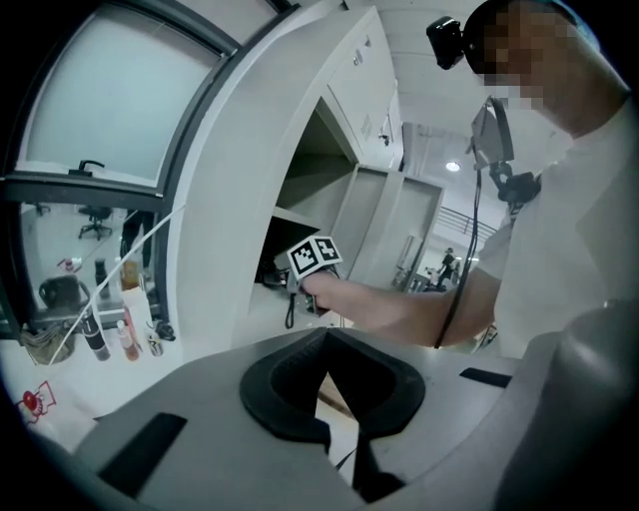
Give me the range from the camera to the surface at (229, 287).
216 millimetres
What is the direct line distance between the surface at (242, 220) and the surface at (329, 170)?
380 millimetres
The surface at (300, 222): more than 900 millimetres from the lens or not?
nope
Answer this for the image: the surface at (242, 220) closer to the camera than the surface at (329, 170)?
yep
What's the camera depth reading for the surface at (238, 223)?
193 millimetres
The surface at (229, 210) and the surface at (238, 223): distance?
24 millimetres
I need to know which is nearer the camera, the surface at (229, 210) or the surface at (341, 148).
the surface at (229, 210)
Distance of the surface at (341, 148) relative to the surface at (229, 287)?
402 millimetres
